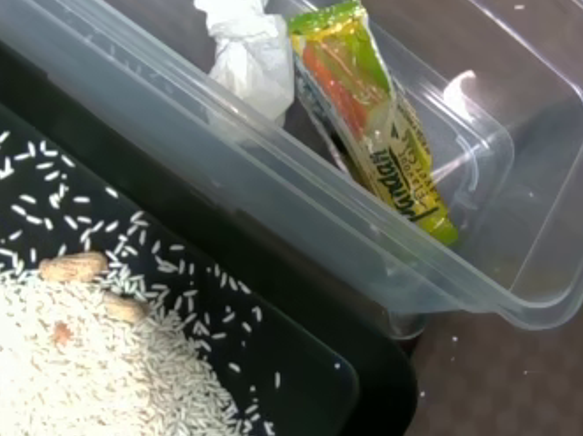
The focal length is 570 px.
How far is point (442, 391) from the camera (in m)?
0.29
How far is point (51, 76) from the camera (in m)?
0.23
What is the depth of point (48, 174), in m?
0.26
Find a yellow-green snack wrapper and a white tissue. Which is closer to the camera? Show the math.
Yellow-green snack wrapper: at (354, 99), depth ≈ 27.6 cm
White tissue: at (252, 69), depth ≈ 25.1 cm
Comparison: 25.1 < 27.6
Answer: white tissue
